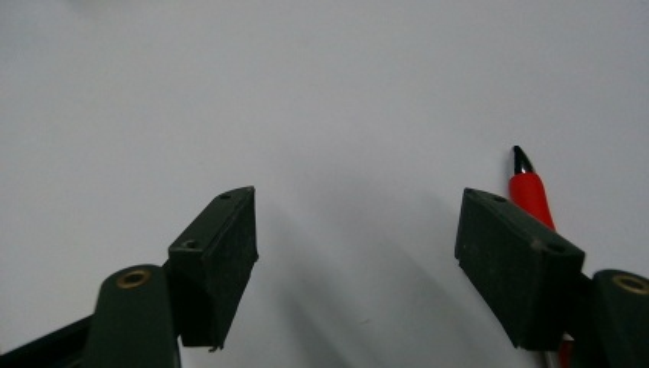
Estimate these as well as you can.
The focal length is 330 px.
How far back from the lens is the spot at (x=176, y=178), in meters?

0.150

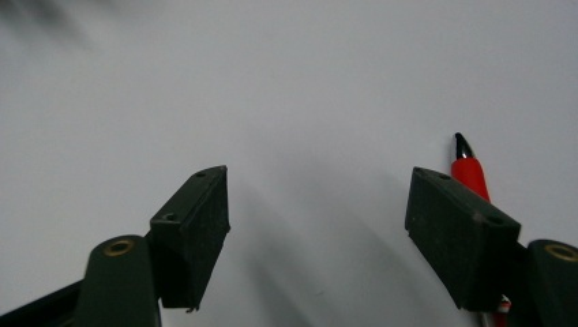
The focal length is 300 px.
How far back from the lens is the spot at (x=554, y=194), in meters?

0.120

